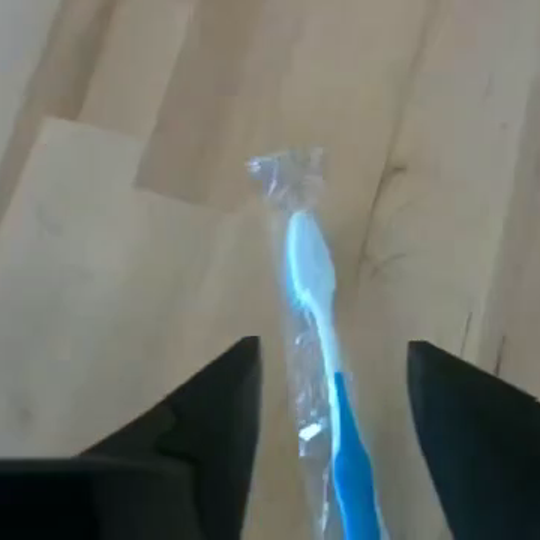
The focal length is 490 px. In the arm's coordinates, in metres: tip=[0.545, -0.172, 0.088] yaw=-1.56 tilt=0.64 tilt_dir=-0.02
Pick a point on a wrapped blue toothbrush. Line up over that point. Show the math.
Wrapped blue toothbrush: at (321, 393)
Going straight down, the gripper lands at: (319, 377)
Gap right in the image ≈ 0.001 m
Gap up in the image ≈ -0.005 m
Image right, in the arm's axes = (cos(yaw), sin(yaw)) = (cos(-1.56), sin(-1.56)) = (0.011, -1.000)
Image up, in the arm's axes = (-sin(yaw), cos(yaw)) = (1.000, 0.011)
Move = gap right × image right + gap up × image up = 0.001 × (0.011, -1.000) + (-0.005) × (1.000, 0.011) = (-0.005, -0.001) m
New position = tip + move = (0.545, -0.172) + (-0.005, -0.001) = (0.540, -0.173) m
Distance to move = √((-0.005)² + (-0.001)²) = 0.005 m
Lined up already (within 0.02 m)? 0.005 < 0.02, so yes
